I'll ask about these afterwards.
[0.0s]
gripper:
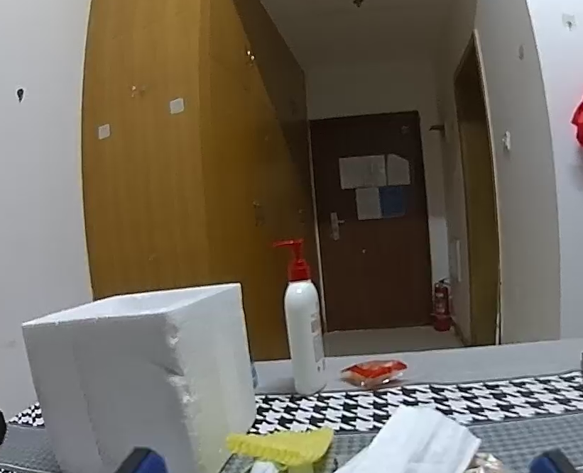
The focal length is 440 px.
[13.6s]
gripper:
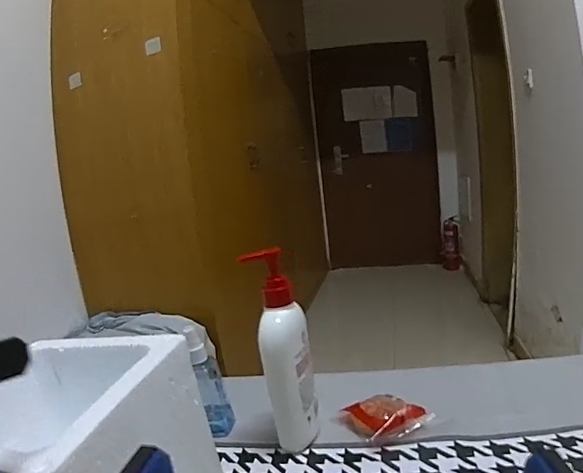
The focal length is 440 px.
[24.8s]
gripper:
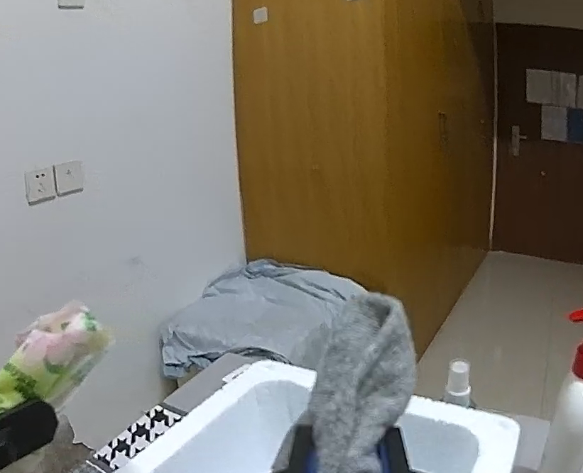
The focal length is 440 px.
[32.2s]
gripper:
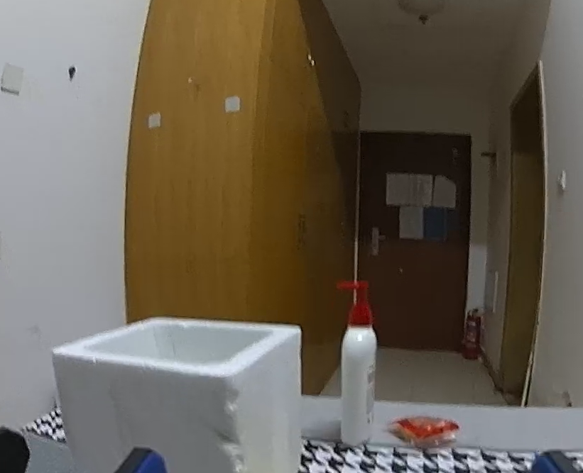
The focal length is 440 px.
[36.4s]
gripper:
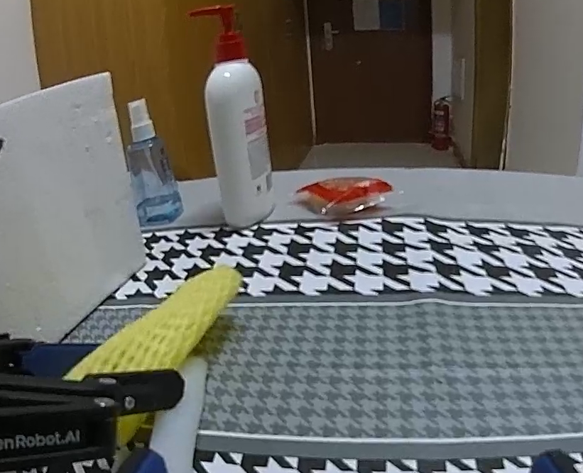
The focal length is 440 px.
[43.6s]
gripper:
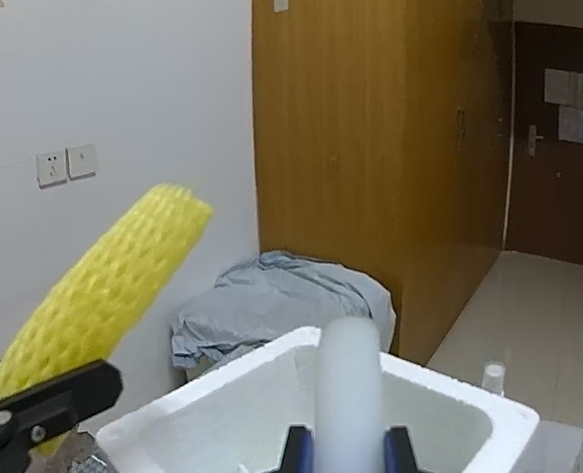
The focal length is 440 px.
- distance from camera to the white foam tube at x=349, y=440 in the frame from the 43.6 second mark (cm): 11
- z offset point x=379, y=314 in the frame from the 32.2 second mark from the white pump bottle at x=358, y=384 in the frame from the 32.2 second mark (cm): 349
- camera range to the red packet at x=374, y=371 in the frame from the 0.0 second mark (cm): 54
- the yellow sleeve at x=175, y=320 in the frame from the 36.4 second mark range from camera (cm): 21
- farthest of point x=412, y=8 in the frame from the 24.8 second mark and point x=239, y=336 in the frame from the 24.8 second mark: point x=412, y=8 in the frame from the 24.8 second mark
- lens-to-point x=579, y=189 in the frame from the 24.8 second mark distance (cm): 304
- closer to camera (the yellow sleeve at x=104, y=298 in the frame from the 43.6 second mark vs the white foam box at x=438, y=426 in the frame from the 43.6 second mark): yellow sleeve
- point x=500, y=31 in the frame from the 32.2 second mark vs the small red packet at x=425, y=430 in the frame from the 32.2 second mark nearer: small red packet at x=425, y=430 in the frame from the 32.2 second mark
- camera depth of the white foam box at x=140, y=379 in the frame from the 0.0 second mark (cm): 32
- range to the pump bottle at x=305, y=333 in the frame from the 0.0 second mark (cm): 54
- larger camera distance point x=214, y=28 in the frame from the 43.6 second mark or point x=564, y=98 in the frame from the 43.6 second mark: point x=564, y=98 in the frame from the 43.6 second mark
